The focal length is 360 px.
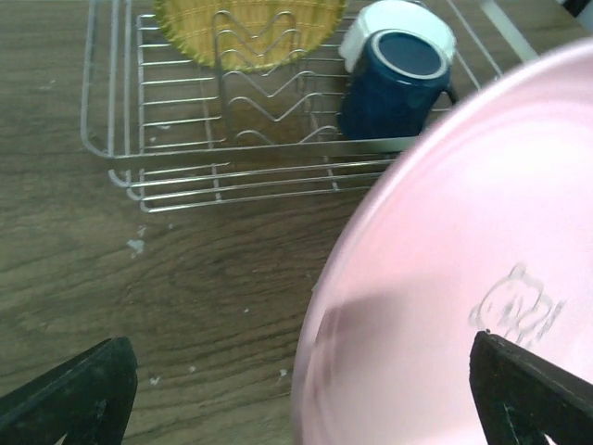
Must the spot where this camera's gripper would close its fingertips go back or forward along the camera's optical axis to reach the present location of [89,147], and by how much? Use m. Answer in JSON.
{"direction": "forward", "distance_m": 0.125}

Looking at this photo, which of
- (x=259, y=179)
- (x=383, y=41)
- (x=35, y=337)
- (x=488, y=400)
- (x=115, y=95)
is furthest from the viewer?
(x=115, y=95)

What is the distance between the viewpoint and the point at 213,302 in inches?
11.76

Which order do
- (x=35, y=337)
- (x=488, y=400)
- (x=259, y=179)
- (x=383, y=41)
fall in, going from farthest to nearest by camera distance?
(x=259, y=179)
(x=383, y=41)
(x=35, y=337)
(x=488, y=400)

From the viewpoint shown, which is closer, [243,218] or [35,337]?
[35,337]

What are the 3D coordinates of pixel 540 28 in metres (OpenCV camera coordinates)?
(0.409, -0.335, 0.610)

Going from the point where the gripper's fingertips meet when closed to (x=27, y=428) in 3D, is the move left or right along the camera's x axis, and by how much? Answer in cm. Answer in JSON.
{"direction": "left", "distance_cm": 4.6}

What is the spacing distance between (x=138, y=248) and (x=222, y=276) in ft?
0.252

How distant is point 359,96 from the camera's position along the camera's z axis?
0.335m

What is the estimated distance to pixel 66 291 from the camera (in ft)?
0.934

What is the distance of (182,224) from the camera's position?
1.080 feet

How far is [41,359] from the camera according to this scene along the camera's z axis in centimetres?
25.9

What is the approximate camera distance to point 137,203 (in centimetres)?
33.3

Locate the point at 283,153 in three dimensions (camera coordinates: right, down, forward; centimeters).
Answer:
(-1.2, -5.1, 25.6)

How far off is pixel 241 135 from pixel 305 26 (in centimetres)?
12.9

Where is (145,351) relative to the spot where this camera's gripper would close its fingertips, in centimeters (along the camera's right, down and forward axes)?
(-11.7, 6.1, 17.7)

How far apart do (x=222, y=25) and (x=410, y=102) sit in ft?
0.654

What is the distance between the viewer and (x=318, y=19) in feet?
1.192

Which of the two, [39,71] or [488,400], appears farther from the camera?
[39,71]

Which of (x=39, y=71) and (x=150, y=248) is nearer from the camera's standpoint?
(x=150, y=248)

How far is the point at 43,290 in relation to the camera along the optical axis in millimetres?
282

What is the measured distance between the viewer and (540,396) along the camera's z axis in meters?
0.067

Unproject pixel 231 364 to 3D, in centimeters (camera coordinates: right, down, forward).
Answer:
(-5.3, 10.7, 27.7)

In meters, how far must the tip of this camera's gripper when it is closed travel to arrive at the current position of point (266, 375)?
0.201

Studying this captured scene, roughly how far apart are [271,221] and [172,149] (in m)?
0.129

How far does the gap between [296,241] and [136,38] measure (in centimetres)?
33.3

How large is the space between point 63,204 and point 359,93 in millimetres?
286
